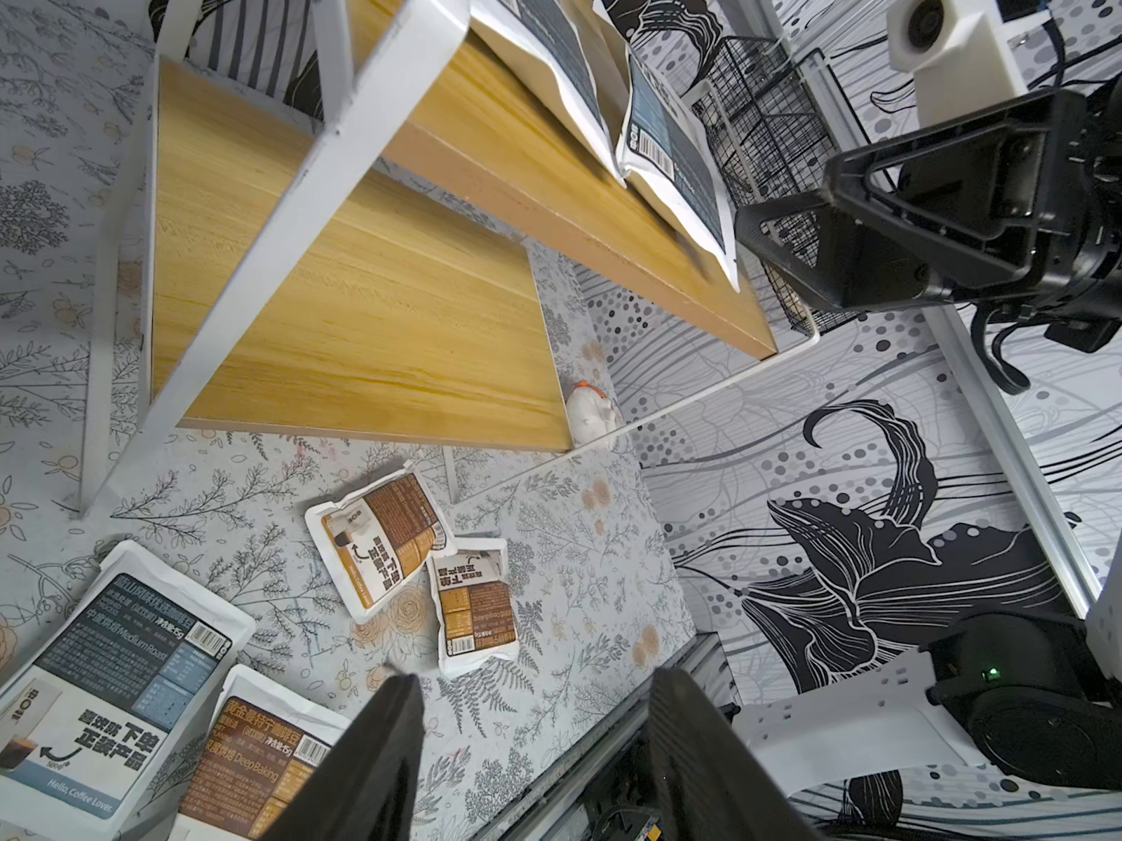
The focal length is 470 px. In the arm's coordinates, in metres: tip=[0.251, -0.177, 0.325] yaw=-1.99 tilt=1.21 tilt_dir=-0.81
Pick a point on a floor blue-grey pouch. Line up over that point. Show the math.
Floor blue-grey pouch: pixel (88, 676)
Where the gripper would land: (154, 732)
Offset right in the picture ≈ -0.042 m
Offset up in the picture ≈ 0.025 m
Picture right, in the arm's axes = (cos(yaw), sin(yaw)) = (cos(-1.99), sin(-1.99)) = (-0.407, -0.913)
Picture up, in the arm's axes = (-sin(yaw), cos(yaw)) = (0.913, -0.407)
Move = offset right · picture right + offset up · picture up = -0.042 · (-0.407, -0.913) + 0.025 · (0.913, -0.407) = (0.040, 0.028) m
New position = tip + move = (0.251, -0.177) + (0.040, 0.028) = (0.291, -0.149) m
Distance to move = √(0.040² + 0.028²) = 0.049 m
Already lined up (within 0.02 m)? 0.049 ≥ 0.02, so no
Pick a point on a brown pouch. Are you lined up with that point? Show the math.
Brown pouch: pixel (263, 765)
Where the gripper would land: (154, 732)
Offset right in the picture ≈ 0.057 m
Offset up in the picture ≈ -0.015 m
Picture right, in the arm's axes = (cos(yaw), sin(yaw)) = (cos(-1.99), sin(-1.99)) = (-0.407, -0.913)
Picture up, in the arm's axes = (-sin(yaw), cos(yaw)) = (0.913, -0.407)
Move = offset right · picture right + offset up · picture up = 0.057 · (-0.407, -0.913) + (-0.015) · (0.913, -0.407) = (-0.037, -0.046) m
New position = tip + move = (0.251, -0.177) + (-0.037, -0.046) = (0.214, -0.223) m
Distance to move = √((-0.037)² + (-0.046)²) = 0.059 m
Lined up (within 0.02 m)? 0.059 ≥ 0.02, so no
